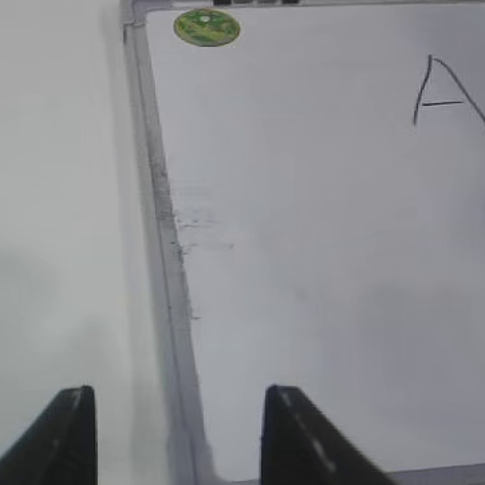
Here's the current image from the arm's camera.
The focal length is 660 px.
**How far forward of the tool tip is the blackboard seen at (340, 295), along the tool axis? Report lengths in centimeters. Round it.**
Roughly 25 centimeters ahead of the tips.

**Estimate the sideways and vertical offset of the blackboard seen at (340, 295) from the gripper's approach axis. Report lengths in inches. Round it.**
You'd move 4 inches to the right and 3 inches down.

